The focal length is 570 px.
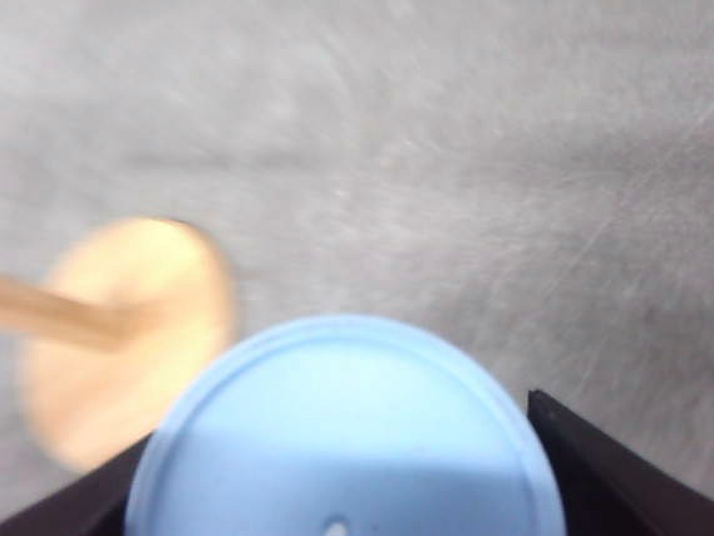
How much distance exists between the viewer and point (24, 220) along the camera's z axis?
434mm

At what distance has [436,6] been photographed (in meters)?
0.32

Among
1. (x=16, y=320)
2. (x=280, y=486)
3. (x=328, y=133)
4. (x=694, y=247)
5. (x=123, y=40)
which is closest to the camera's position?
(x=280, y=486)

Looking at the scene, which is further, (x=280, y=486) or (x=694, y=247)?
(x=694, y=247)

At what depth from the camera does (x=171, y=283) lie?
1.061 feet

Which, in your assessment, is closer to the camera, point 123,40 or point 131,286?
point 131,286

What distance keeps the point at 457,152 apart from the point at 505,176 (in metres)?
0.03

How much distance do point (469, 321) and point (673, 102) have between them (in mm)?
130

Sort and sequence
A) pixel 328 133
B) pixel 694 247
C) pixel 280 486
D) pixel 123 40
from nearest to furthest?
pixel 280 486, pixel 694 247, pixel 328 133, pixel 123 40

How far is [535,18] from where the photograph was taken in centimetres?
29.3

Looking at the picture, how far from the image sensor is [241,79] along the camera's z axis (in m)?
0.38

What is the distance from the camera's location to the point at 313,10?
1.209 ft

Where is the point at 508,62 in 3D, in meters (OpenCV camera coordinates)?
(0.078, -0.105, 0.291)

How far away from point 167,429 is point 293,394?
1.9cm

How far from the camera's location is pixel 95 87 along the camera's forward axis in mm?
449

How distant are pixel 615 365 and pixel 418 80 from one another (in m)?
0.18

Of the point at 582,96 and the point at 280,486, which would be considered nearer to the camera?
the point at 280,486

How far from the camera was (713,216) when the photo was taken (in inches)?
8.83

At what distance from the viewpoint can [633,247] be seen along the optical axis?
234mm

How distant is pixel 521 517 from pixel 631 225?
0.19 m

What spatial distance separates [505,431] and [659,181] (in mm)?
201

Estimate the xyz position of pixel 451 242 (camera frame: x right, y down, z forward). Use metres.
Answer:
(0.045, -0.012, 0.272)

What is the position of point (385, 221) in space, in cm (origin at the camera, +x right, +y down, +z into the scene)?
(1.5, -2.4, 29.2)
